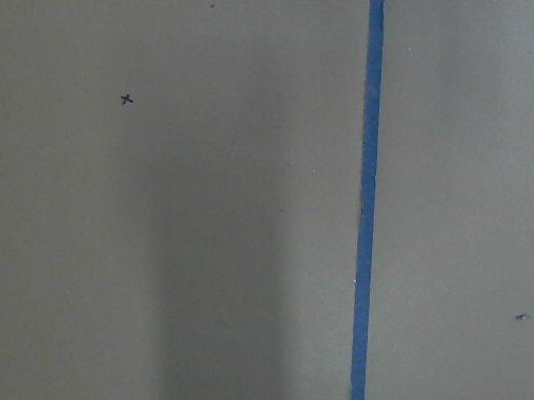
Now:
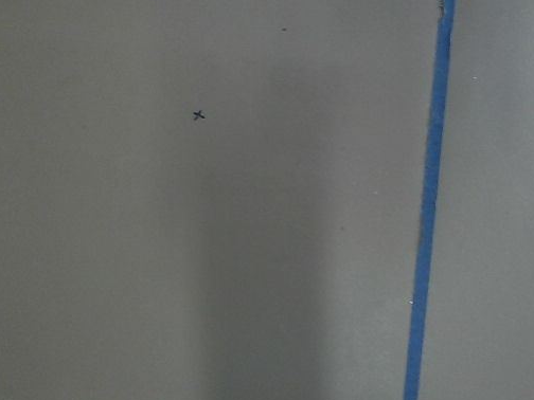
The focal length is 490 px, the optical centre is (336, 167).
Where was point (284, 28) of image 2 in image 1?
[212, 4]
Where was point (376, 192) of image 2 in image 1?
[315, 170]
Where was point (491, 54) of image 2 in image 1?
[425, 24]
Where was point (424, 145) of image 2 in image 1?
[361, 120]
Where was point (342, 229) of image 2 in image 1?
[282, 209]
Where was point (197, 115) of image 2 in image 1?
[126, 100]
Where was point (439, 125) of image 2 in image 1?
[375, 99]
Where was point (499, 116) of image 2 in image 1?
[436, 88]
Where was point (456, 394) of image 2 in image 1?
[403, 371]
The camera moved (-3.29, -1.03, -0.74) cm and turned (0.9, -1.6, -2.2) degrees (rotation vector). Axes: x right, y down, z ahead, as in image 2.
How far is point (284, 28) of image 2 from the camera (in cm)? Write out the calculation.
Match in image 1: (212, 4)
Lens distortion: small
With the camera's turn undone = (212, 4) rotated by (-0.9, 1.6, 2.2) degrees = (233, 9)
Parallax in x = 233 − 284 = -51 px
Pixels from centre = 233 − 336 = -103 px
Depth = (focal length × move right − pixels from centre × move ahead) / parallax = (490 × (-3.29) − (-103) × (-0.74)) / (-51) = (-1612.1 − 76.22) / (-51) = -1688.32 / (-51) = 33.1 cm
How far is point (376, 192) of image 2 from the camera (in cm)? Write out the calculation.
Match in image 1: (315, 170)
Lens distortion: small
With the camera's turn undone = (315, 170) rotated by (-0.9, 1.6, 2.2) degrees = (328, 177)
Parallax in x = 328 − 376 = -48 px
Pixels from centre = 328 − 336 = -8 px
Depth = (focal length × move right − pixels from centre × move ahead) / parallax = (490 × (-3.29) − (-8) × (-0.74)) / (-48) = (-1612.1 − 5.92) / (-48) = -1618.02 / (-48) = 33.7 cm
